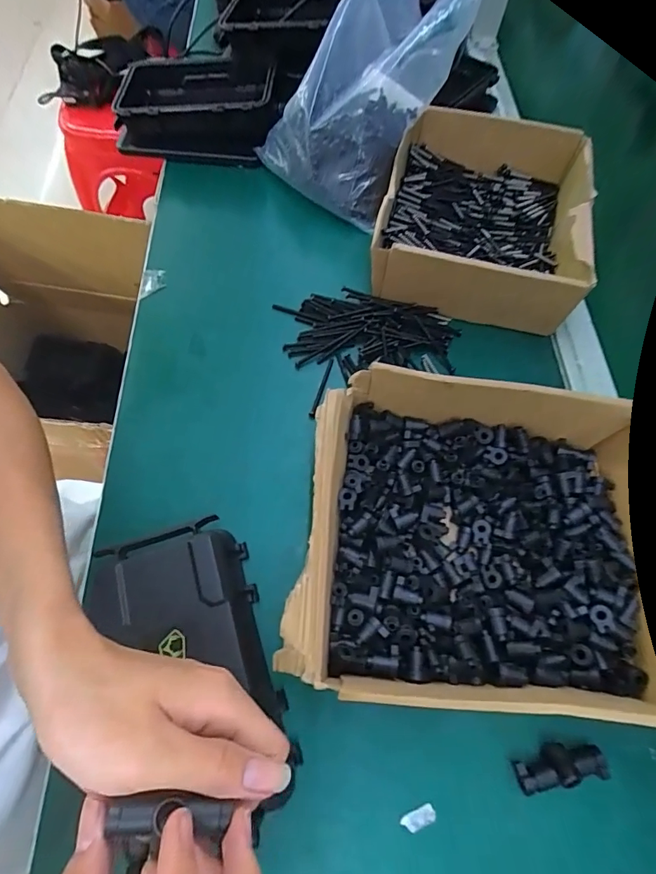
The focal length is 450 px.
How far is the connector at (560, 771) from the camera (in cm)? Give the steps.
Endpoints: (513, 773), (604, 755)
Physical span ≈ 5.7 cm
Span in the image = √((604 − 513)² + (773 − 755)²) = 93 px
Distance = focal length × physical span / span in the image = 450 × 5.7 / 93 = 27.6 cm
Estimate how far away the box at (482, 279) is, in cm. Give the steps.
Endpoints: (485, 115), (487, 326)
Physical span ≈ 20.7 cm
Span in the image = √((487 − 485)² + (326 − 115)²) = 211 px
Distance = focal length × physical span / span in the image = 450 × 20.7 / 211 = 44.1 cm
